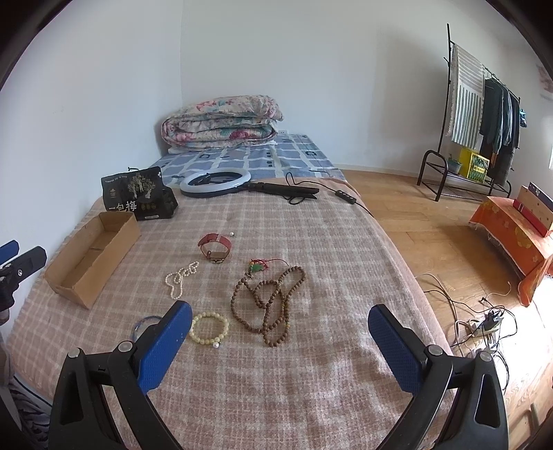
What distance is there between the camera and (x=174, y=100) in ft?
3.964

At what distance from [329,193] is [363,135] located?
1367 millimetres

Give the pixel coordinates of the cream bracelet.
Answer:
[208,327]

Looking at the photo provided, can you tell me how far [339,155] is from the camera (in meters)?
1.735

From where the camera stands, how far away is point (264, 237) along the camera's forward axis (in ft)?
1.508

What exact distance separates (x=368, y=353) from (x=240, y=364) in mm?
175

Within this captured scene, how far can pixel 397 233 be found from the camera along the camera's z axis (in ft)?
3.438

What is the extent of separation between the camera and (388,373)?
0.222 meters

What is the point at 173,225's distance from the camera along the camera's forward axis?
50.1 centimetres

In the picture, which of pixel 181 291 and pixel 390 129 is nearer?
pixel 181 291

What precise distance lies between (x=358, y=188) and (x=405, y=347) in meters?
1.588

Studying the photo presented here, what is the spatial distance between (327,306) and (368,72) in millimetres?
1882

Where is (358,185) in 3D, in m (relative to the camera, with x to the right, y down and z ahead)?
(0.625, -0.431, 1.540)

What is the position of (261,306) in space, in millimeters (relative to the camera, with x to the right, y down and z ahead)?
(-26, 101, 314)

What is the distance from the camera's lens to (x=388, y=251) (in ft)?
1.398

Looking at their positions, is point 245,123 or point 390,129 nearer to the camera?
point 245,123

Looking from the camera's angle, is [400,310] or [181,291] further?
[181,291]

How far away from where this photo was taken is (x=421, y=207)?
4.304ft
